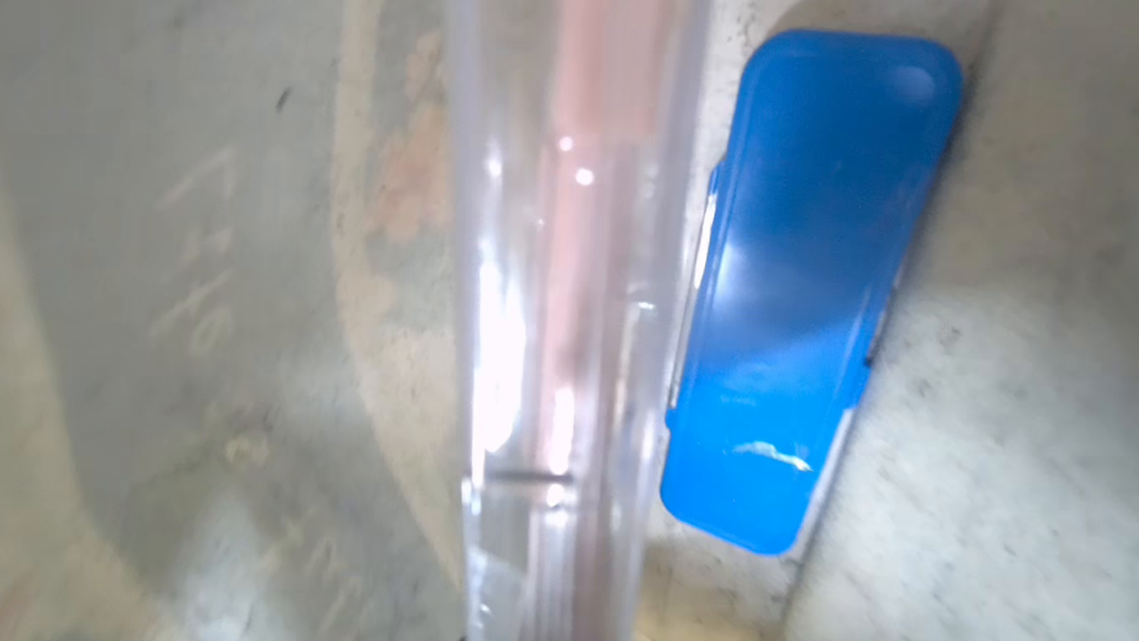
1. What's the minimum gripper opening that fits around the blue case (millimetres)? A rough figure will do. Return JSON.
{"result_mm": 51}
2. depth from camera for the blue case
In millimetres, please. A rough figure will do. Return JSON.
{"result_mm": 140}
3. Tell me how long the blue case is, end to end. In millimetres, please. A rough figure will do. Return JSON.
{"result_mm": 146}
